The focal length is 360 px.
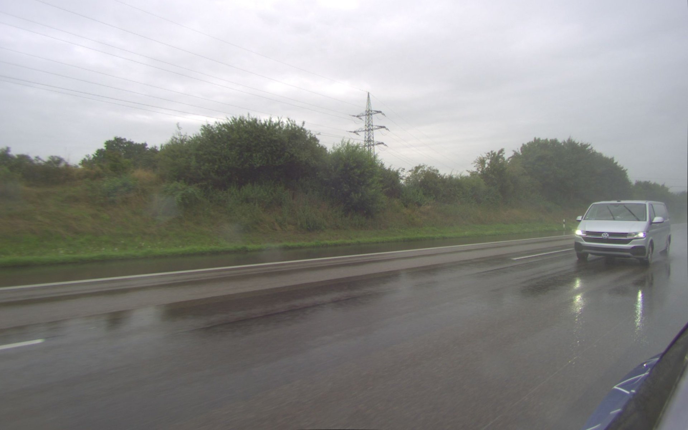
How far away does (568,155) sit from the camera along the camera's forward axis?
5519 cm

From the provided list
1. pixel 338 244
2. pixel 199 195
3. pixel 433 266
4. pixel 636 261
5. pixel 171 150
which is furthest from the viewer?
pixel 171 150

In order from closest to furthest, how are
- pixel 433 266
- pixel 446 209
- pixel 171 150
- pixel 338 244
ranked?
1. pixel 433 266
2. pixel 338 244
3. pixel 171 150
4. pixel 446 209

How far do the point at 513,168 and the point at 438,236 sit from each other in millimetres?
24051

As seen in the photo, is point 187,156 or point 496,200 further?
point 496,200

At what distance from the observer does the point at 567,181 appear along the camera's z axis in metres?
53.3

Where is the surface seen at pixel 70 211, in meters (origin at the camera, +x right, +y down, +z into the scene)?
(-10.69, 0.03, 14.12)

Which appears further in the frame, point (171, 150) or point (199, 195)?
point (171, 150)

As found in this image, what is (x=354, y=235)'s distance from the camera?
20492 millimetres

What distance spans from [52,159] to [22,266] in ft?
28.3

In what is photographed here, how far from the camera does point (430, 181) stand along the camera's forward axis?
103 feet

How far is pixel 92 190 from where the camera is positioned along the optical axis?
15668mm

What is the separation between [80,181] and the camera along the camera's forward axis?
16.5m

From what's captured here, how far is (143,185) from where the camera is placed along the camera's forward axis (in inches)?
702

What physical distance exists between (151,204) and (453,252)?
534 inches

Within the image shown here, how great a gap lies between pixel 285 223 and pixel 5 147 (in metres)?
12.6

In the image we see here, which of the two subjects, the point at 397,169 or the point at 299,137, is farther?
the point at 397,169

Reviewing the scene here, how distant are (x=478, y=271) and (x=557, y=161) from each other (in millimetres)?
52868

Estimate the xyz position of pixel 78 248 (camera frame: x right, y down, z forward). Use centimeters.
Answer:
(-903, 125, 1229)

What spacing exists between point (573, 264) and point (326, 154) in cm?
1888

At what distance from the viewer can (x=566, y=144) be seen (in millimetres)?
52145

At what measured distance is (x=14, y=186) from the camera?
46.6 feet

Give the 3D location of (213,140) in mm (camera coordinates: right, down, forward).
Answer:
(-7361, -3947, 20746)
